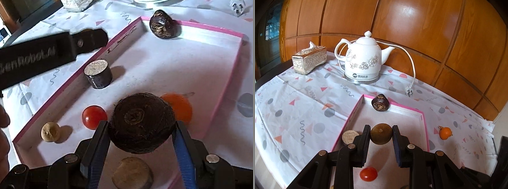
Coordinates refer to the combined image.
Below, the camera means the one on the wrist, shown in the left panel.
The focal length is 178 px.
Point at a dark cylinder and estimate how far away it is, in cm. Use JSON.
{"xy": [99, 74], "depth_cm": 23.0}
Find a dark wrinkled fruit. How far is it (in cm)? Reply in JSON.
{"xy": [162, 25], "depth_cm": 26.1}
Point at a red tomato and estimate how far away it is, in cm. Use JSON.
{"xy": [93, 117], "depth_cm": 18.6}
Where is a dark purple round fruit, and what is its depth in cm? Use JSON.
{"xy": [142, 125], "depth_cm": 10.4}
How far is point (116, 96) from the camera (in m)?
0.230
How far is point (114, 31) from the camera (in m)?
0.355
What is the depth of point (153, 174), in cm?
14.9
